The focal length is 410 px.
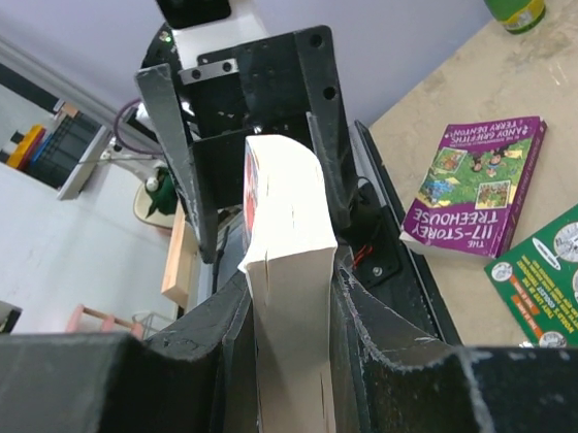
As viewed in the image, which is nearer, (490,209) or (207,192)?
(207,192)

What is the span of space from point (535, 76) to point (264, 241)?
0.60m

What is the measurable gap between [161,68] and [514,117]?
503 millimetres

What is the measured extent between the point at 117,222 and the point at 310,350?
2.86m

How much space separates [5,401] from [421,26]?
2.666 ft

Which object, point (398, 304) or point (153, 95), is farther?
point (153, 95)

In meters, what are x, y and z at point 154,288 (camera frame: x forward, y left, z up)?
(2.633, 0.864, -0.460)

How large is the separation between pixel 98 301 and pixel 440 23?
7.500 ft

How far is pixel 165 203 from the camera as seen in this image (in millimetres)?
1533

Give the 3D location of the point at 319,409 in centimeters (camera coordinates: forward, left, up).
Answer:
(13.2, -1.0, -6.3)

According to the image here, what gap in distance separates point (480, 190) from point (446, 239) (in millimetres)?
77

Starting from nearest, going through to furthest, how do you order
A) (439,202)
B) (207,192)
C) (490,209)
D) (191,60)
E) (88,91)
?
1. (207,192)
2. (191,60)
3. (490,209)
4. (439,202)
5. (88,91)

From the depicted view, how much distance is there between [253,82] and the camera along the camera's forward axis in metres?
0.25

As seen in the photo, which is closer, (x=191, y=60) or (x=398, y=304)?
(x=398, y=304)

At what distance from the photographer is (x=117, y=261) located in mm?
2572

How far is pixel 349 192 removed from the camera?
215mm

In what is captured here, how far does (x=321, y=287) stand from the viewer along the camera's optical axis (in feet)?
0.39

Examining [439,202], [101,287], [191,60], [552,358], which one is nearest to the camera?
[552,358]

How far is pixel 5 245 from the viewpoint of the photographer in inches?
87.01

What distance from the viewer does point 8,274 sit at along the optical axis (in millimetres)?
2133

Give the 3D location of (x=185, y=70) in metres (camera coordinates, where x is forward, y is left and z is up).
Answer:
(0.245, 0.063, 0.088)

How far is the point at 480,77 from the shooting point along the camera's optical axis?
0.64m

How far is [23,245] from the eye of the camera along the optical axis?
2.26 m
